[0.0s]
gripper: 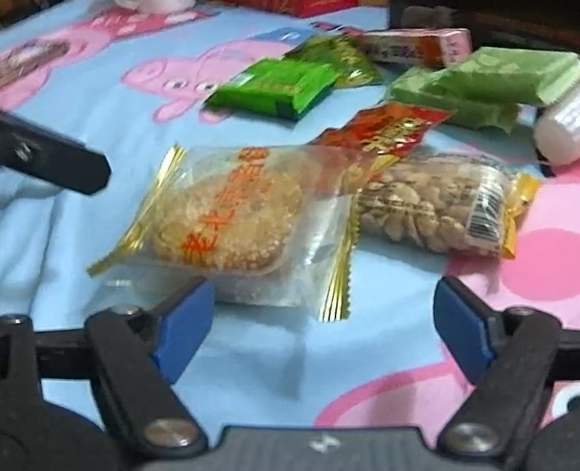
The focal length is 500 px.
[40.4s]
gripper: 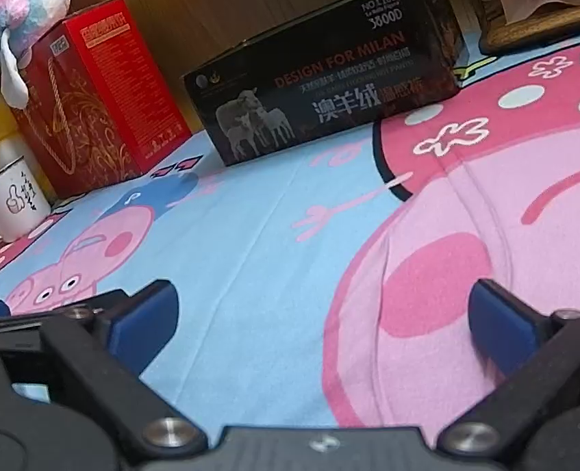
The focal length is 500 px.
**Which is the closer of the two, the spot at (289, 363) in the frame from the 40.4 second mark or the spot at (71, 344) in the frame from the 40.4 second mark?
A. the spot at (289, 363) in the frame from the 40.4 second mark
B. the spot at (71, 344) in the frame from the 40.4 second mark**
B

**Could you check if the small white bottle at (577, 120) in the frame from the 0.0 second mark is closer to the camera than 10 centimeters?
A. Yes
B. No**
B

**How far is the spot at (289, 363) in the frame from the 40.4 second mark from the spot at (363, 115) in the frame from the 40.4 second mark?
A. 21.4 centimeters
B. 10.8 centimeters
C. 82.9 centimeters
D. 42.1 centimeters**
A

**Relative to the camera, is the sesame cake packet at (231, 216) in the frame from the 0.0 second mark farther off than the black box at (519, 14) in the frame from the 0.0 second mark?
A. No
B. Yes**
A

